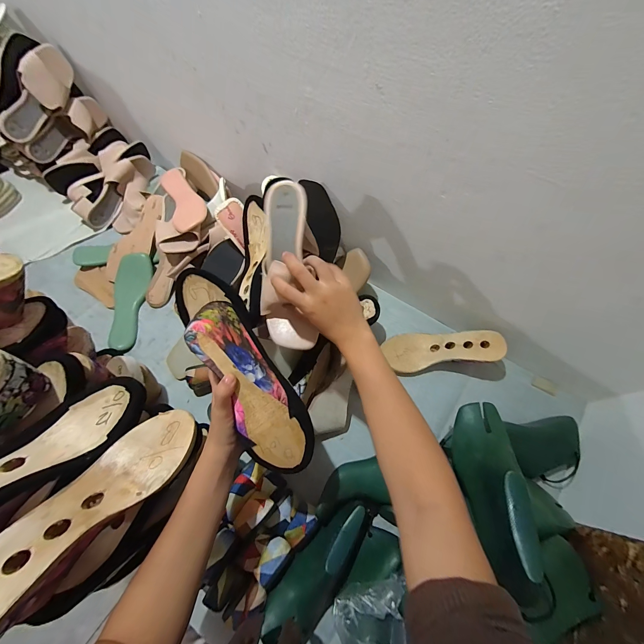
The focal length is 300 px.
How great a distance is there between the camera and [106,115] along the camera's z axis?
32.81 inches

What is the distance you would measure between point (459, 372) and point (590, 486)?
0.26 metres

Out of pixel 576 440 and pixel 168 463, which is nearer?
pixel 168 463

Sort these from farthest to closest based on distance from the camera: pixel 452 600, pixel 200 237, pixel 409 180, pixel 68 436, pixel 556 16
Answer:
pixel 200 237
pixel 409 180
pixel 68 436
pixel 556 16
pixel 452 600

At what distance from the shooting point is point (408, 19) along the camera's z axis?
297mm

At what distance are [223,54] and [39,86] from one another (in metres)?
0.55

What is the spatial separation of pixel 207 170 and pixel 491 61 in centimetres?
64.6

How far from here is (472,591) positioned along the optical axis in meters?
0.21

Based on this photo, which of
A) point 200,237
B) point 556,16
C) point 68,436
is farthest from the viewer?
point 200,237

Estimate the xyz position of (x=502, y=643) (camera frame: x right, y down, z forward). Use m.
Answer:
(0.116, 0.206, 0.189)

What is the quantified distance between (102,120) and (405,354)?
102.6 cm

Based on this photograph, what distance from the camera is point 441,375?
608 millimetres

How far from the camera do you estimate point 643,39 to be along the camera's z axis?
0.23 m

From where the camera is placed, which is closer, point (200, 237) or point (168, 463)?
point (168, 463)

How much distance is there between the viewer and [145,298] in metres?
0.69

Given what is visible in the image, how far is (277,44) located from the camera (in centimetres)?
39.5

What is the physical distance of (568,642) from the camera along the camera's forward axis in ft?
1.15

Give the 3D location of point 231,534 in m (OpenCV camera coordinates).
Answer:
(-0.133, 0.313, 0.435)

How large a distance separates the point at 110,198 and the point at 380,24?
29.72 inches

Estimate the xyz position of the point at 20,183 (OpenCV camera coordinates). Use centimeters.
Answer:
(-87.0, -39.9, 85.3)

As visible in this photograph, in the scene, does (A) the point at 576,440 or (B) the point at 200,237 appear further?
(B) the point at 200,237

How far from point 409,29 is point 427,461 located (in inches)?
17.21

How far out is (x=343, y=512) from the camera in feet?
1.52
